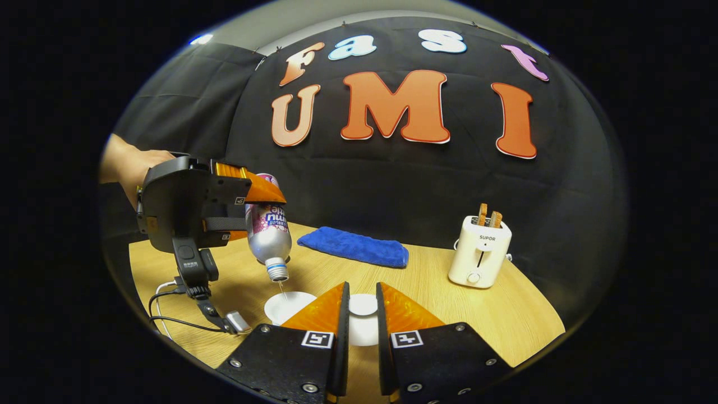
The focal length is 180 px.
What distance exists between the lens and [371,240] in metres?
0.60

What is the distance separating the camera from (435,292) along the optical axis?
0.33m

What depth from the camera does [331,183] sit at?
2.207ft

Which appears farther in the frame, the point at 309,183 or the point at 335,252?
the point at 309,183

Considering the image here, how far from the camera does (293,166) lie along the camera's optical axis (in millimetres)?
732

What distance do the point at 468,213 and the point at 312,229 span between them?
0.59 m

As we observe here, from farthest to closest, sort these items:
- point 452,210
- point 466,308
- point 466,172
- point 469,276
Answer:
1. point 452,210
2. point 466,172
3. point 469,276
4. point 466,308

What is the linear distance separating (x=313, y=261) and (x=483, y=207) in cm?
47.5

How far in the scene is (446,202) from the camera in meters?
0.52

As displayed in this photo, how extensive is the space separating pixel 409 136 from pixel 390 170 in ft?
0.47

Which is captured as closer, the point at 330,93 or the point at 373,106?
the point at 373,106

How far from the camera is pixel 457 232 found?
20.84 inches

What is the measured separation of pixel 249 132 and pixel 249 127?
0.132 feet

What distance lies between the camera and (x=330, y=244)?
564 mm

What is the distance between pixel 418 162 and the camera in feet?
1.71

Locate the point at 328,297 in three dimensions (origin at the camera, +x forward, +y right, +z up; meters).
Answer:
(0.117, -0.024, -0.077)

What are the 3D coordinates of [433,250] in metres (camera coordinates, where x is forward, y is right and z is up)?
(0.566, 0.251, -0.171)

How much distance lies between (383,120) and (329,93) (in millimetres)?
297

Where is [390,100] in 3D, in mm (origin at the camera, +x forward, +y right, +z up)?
(501, 100, 404)

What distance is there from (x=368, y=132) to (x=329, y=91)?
0.30 m

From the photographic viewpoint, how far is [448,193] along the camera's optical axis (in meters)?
0.51

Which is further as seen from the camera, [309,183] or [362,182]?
[309,183]

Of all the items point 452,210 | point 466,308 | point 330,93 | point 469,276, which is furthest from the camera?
point 330,93
